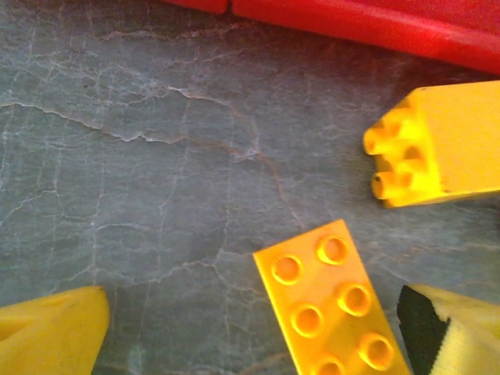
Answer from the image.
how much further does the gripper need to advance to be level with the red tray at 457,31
3.2 centimeters
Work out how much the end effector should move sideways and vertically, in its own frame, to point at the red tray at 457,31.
right 6.0 centimeters, up 7.4 centimeters
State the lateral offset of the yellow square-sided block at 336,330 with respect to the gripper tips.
right 2.6 centimeters
